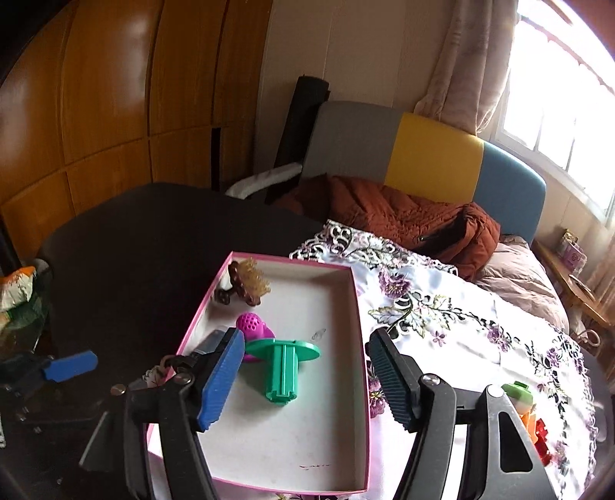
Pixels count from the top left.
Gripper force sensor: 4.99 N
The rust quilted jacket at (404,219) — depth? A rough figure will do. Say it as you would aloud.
Seventy centimetres.
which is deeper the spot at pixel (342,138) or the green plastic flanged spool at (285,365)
The spot at pixel (342,138).
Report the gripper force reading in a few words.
4.99 N
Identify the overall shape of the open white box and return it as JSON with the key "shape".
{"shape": "rectangular"}
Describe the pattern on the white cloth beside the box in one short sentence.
The cloth has a floral pattern with purple flowers and dark vines.
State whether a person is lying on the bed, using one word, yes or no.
No
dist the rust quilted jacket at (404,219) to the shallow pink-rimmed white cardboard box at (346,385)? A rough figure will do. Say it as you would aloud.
Sixty-one centimetres.
